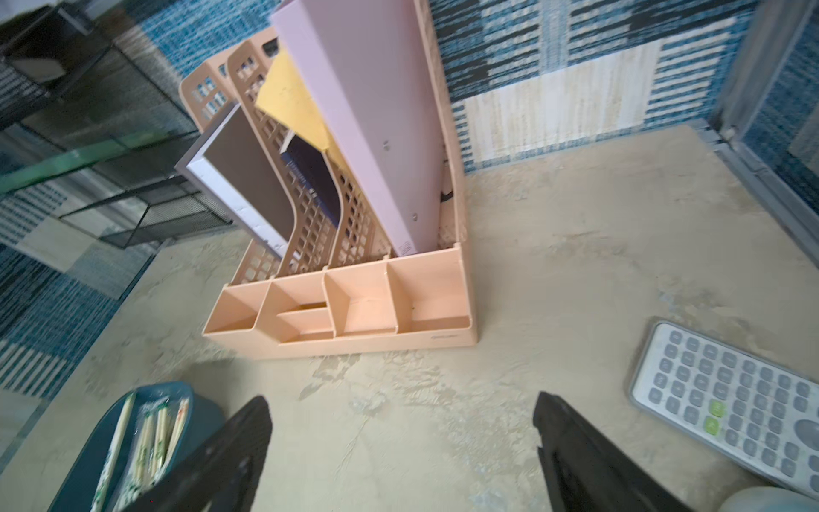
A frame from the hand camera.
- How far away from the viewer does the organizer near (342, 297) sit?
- about 37.4 centimeters
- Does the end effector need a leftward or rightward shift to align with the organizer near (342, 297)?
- left
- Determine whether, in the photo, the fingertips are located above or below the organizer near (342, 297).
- below
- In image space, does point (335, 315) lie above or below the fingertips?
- above
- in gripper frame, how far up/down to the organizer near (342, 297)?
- 12.7 centimeters down
